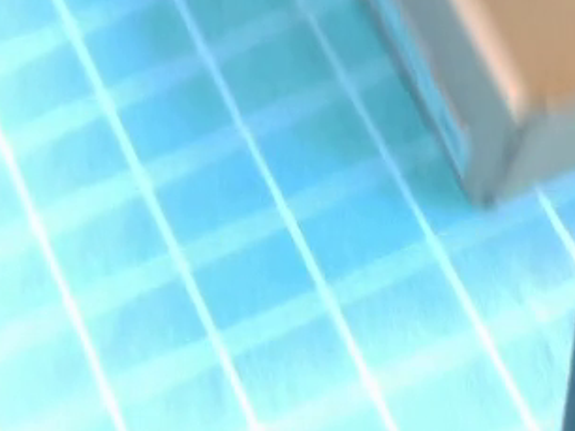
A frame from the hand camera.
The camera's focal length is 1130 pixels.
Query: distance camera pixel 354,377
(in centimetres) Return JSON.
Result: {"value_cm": 45.2}
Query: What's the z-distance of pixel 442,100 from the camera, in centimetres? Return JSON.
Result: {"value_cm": 42.0}
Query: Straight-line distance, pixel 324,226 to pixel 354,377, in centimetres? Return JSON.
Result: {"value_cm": 6.2}
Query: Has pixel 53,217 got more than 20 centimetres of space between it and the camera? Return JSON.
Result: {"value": true}
